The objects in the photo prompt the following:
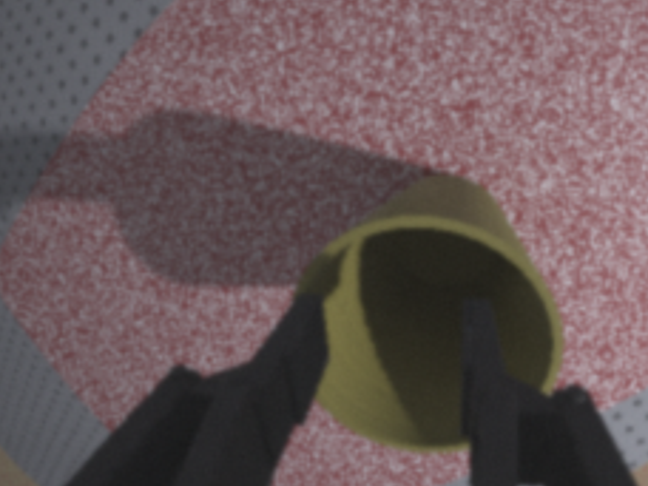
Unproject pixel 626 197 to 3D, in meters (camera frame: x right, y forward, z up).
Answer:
(0.144, 0.208, 0.024)

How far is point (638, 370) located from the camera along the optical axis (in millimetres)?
236

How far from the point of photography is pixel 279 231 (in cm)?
27.0

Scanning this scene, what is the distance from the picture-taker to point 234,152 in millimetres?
262

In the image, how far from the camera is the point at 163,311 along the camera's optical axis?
31.5 cm

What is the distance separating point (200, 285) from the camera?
299mm

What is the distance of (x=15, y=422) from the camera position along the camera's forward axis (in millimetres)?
444

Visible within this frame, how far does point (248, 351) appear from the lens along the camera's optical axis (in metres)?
0.31

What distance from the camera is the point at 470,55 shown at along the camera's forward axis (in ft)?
0.69
